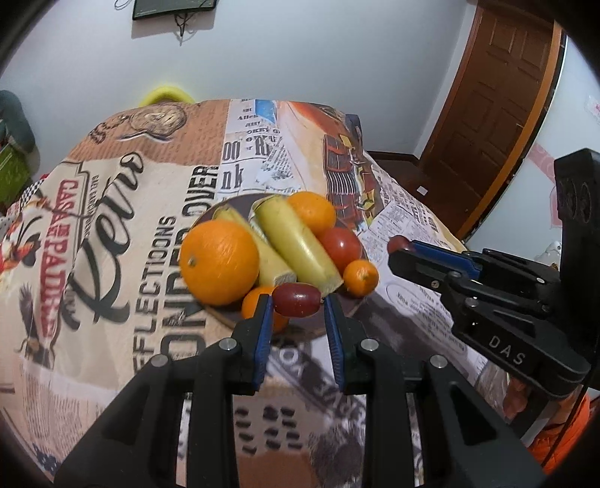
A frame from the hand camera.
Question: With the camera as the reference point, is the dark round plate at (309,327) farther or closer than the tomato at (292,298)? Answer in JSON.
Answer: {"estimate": "farther"}

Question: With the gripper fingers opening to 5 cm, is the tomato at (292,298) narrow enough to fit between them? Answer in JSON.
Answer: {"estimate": true}

